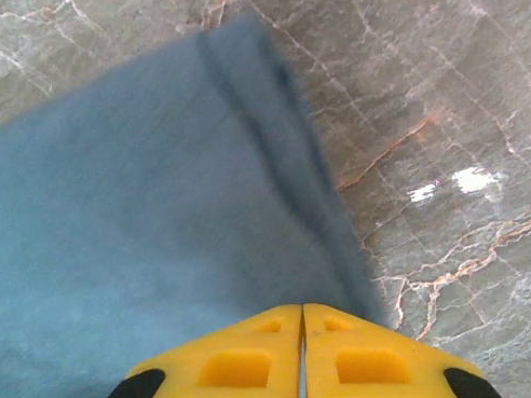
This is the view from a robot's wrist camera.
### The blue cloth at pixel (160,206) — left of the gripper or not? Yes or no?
Yes

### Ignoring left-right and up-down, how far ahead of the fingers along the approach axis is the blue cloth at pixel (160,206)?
1.4 cm

